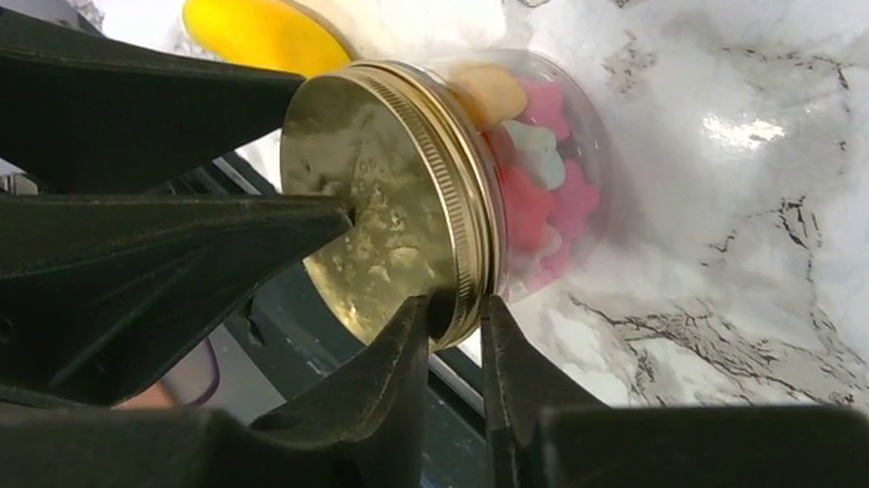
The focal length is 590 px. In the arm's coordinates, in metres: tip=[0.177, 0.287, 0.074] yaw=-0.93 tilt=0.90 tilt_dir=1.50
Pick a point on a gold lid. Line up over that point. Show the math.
Gold lid: at (365, 137)
Going straight down, the gripper lands at: (457, 310)
Error right in the picture ≈ -0.025 m
Error up in the picture ≈ 0.042 m
Picture right, in the arm's axes = (cos(yaw), sin(yaw)) = (cos(-0.93), sin(-0.93)) = (0.598, -0.802)
Picture up, in the arm's axes = (-sin(yaw), cos(yaw)) = (0.802, 0.598)
Move = error right × picture right + error up × picture up = -0.025 × (0.598, -0.802) + 0.042 × (0.802, 0.598) = (0.019, 0.045) m
New position = tip + move = (0.177, 0.287) + (0.019, 0.045) = (0.196, 0.332) m
Distance to move = √(0.019² + 0.045²) = 0.049 m
Lined up already (within 0.02 m)? 0.049 ≥ 0.02, so no
